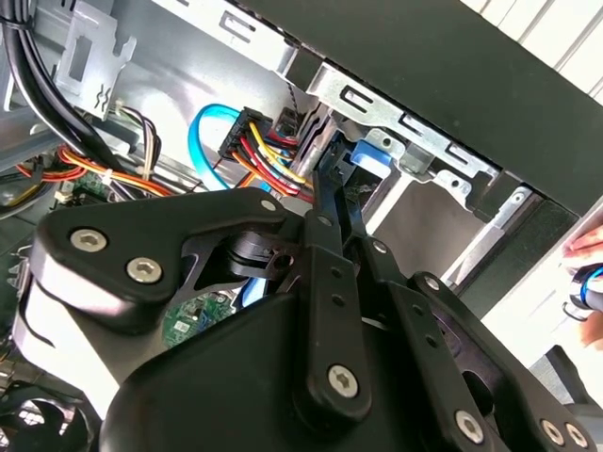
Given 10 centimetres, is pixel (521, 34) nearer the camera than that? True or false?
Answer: False
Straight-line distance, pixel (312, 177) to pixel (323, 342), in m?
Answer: 0.107 metres
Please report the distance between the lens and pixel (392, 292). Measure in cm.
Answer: 9.7 centimetres
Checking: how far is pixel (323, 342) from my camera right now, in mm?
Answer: 70 millimetres
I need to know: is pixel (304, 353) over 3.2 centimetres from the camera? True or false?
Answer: True
